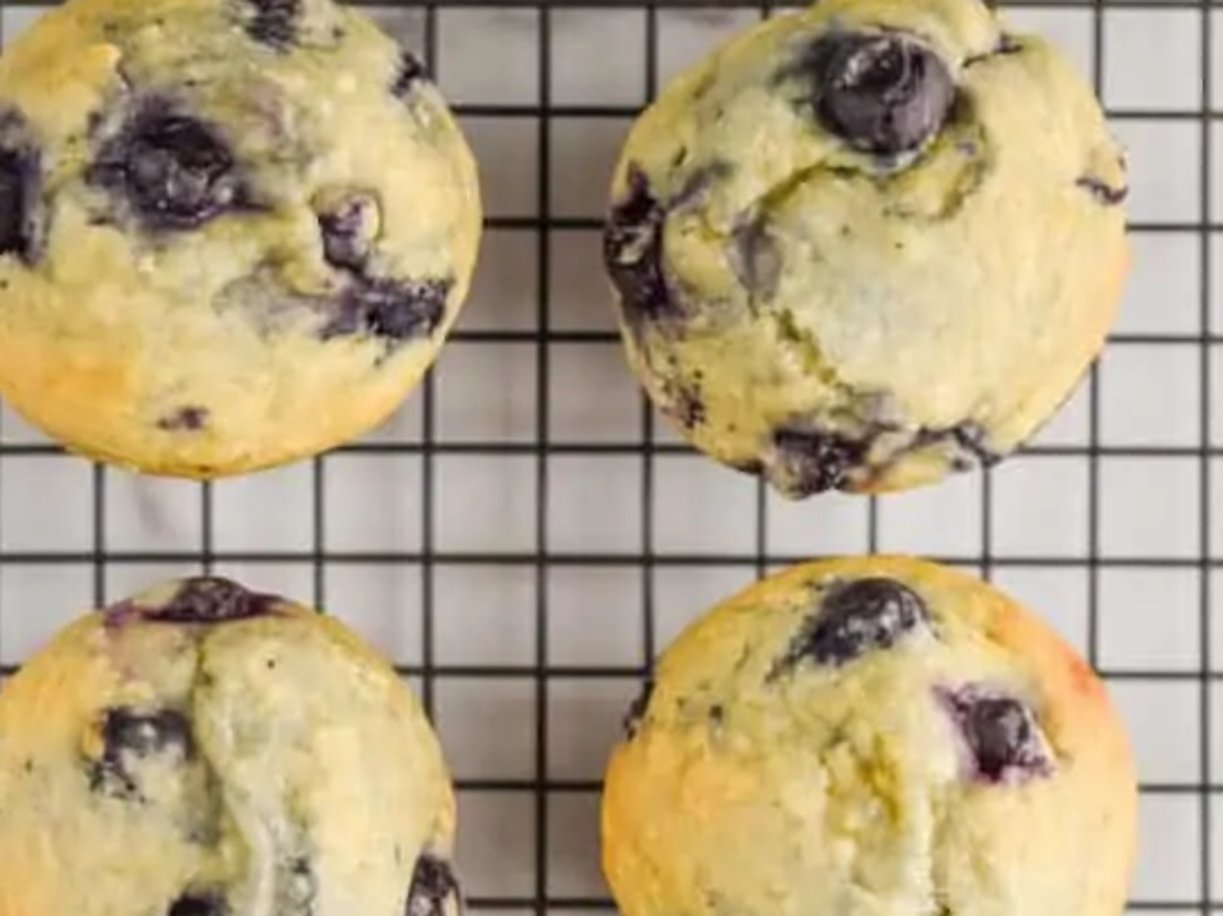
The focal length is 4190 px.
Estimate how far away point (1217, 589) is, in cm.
60.5
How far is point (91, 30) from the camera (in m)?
0.54
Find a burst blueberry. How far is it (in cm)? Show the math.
Position in the image: (168, 168)
Endpoints: (109, 141), (244, 206)
Apparent size = √((244 − 109)² + (206 − 141)²) = 150 px
Real size ≈ 1.9 cm
Depth = focal length × real size / apparent size = 4190 × 1.9 / 150 = 53.1 cm
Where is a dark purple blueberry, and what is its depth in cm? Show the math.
Position in the image: (637, 253)
Endpoints: (630, 172), (644, 319)
Apparent size = √((644 − 630)² + (319 − 172)²) = 148 px
Real size ≈ 2.0 cm
Depth = focal length × real size / apparent size = 4190 × 2.0 / 148 = 56.6 cm
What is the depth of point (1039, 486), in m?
0.61
